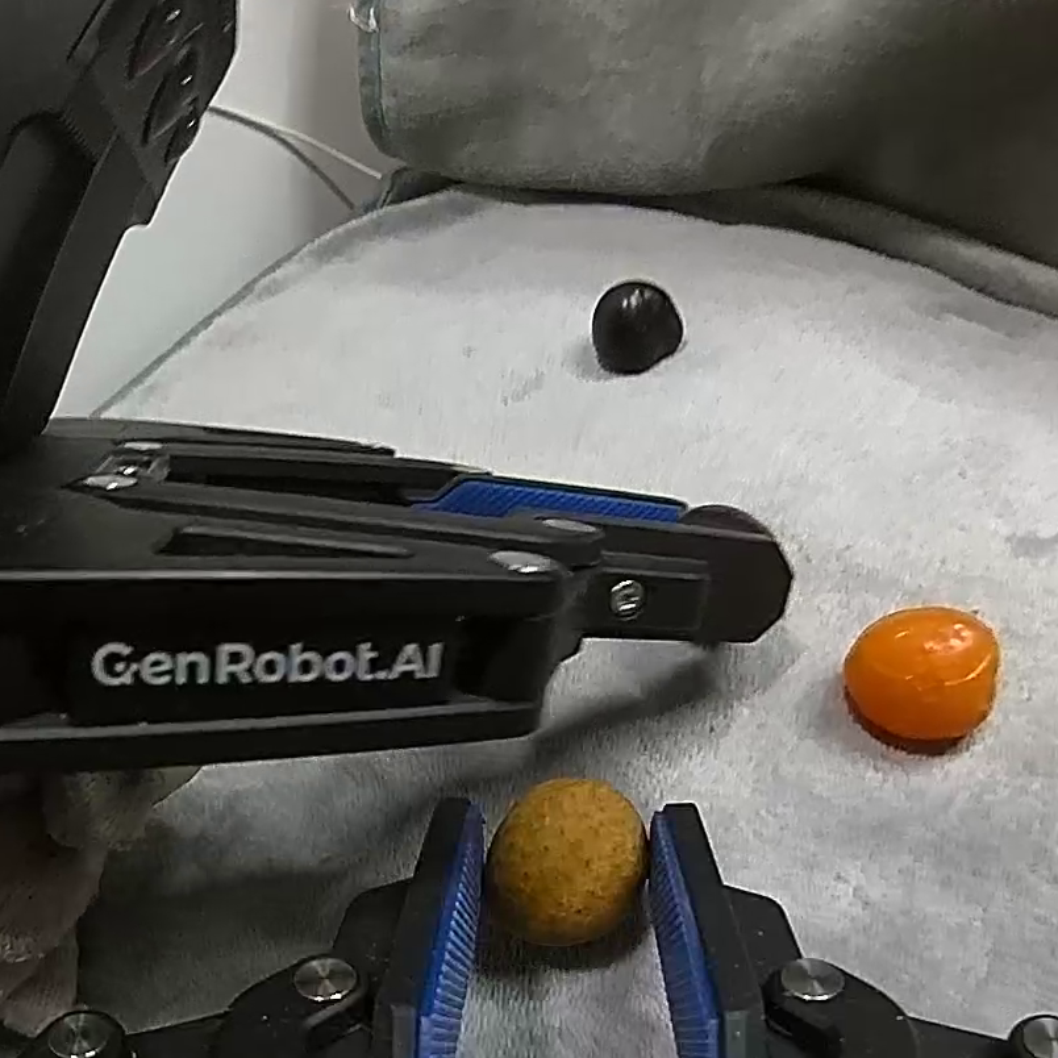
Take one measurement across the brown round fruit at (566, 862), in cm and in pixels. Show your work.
True span ≈ 2.6 cm
Opposite edges: (566, 779), (566, 944)
Span in pixels = 944 - 779 = 165 px
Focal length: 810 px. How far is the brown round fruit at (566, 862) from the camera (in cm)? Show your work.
Distance = focal length · true span / span in pixels = 810 · 2.6 / 165 = 12.8 cm
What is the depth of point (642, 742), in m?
0.153
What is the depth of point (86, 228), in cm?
8.0
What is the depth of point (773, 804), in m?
0.138
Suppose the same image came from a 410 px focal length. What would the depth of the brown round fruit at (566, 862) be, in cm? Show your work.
Distance = focal length · true span / span in pixels = 410 · 2.6 / 165 = 6.5 cm
